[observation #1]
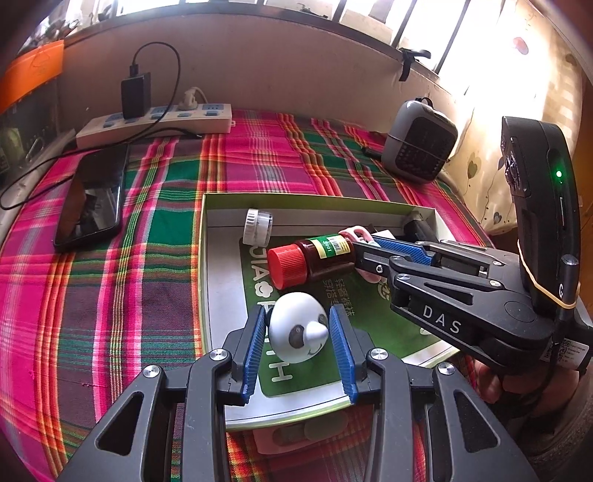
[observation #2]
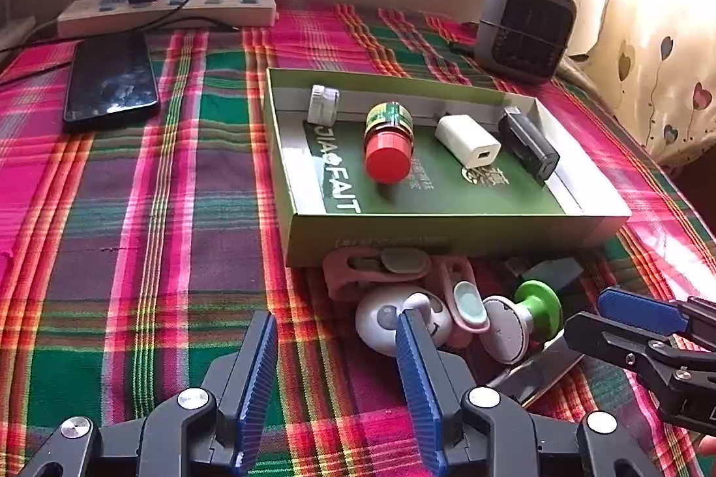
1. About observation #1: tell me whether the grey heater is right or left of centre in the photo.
Right
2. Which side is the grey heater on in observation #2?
Right
